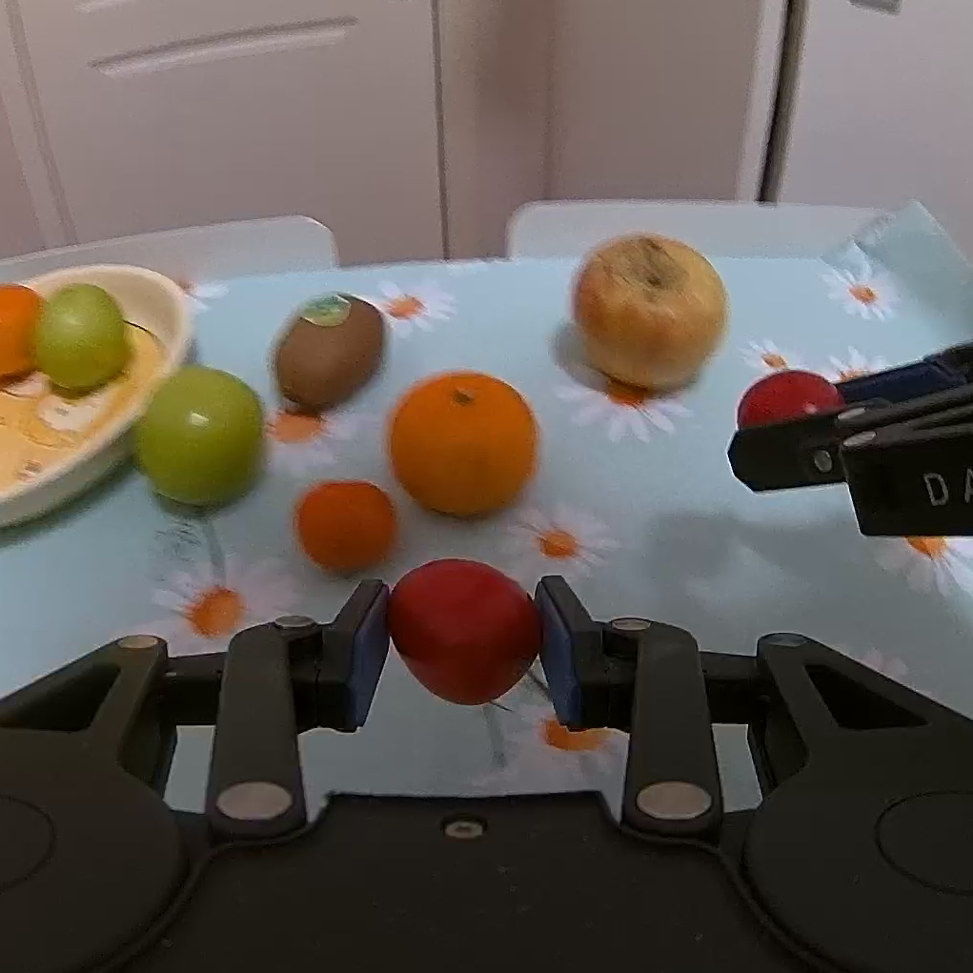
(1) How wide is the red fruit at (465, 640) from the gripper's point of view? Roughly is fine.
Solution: 3 cm
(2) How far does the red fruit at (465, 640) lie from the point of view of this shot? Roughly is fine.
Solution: 13 cm
